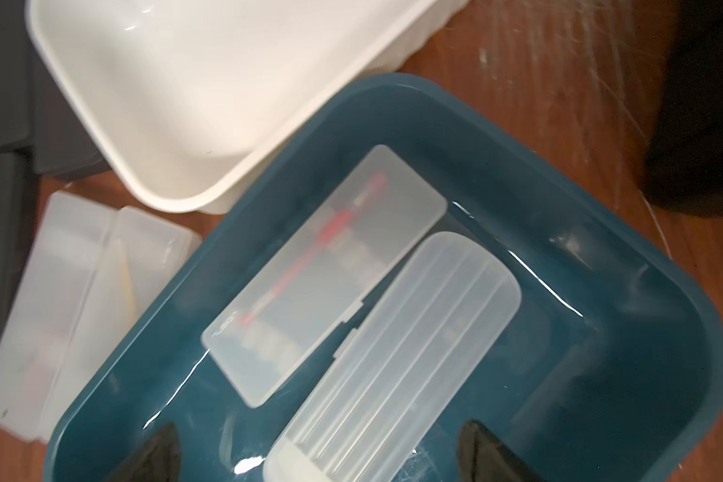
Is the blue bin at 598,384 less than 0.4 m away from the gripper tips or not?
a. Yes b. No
a. Yes

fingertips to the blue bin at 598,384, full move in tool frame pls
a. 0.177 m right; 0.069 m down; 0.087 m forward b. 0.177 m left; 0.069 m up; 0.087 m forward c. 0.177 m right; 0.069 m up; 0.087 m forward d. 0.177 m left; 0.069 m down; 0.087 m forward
a. 0.177 m right; 0.069 m down; 0.087 m forward

